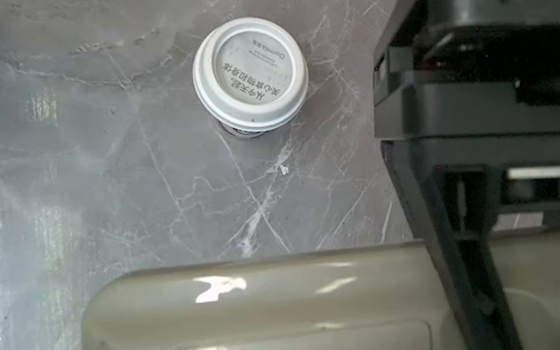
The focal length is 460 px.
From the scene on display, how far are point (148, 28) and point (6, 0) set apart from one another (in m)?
0.09

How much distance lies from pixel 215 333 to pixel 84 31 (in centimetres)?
32.2

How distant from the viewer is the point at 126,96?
0.37 meters

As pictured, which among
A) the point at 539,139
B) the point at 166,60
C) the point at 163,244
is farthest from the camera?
the point at 166,60

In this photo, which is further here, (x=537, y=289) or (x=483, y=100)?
(x=537, y=289)

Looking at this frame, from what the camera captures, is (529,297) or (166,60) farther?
(166,60)

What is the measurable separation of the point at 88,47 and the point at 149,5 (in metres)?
0.05

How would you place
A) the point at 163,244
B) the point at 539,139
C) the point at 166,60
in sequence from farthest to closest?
the point at 166,60
the point at 163,244
the point at 539,139

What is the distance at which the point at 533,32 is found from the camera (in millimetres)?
60

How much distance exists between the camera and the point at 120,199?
1.158 feet

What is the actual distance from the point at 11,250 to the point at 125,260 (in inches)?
2.49

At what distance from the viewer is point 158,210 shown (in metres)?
0.35

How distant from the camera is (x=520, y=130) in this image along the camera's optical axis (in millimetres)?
73

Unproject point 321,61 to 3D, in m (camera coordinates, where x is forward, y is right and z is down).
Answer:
(0.399, 0.037, -0.093)

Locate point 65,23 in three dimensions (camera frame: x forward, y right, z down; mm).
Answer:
(375, -150, -106)

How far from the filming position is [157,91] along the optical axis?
37.3cm

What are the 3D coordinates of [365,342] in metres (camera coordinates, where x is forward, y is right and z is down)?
(0.104, 0.019, 0.034)

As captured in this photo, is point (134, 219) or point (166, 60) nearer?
point (134, 219)

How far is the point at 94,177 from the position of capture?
0.35m

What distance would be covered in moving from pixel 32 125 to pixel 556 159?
1.154 ft

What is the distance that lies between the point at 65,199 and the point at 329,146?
18.4 centimetres

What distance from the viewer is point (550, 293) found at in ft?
0.32

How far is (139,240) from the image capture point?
349 millimetres
